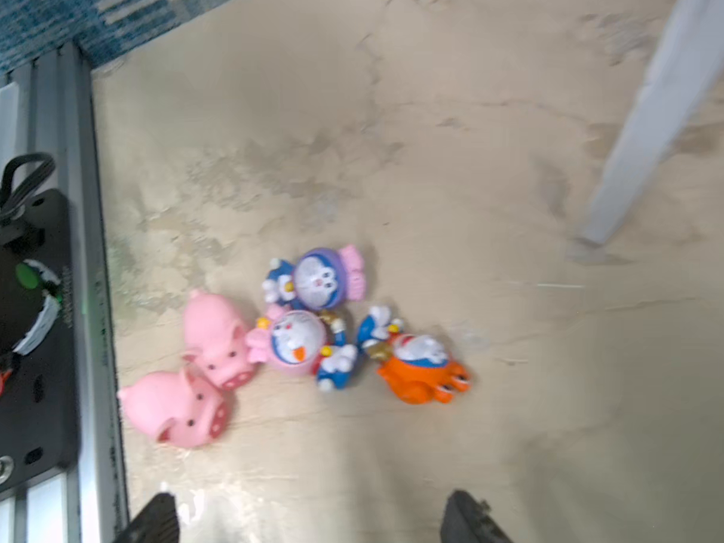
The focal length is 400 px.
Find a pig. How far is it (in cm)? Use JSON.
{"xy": [176, 408], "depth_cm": 18.2}
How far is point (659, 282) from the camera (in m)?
0.179
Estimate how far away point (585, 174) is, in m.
0.211
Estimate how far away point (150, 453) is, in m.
0.203
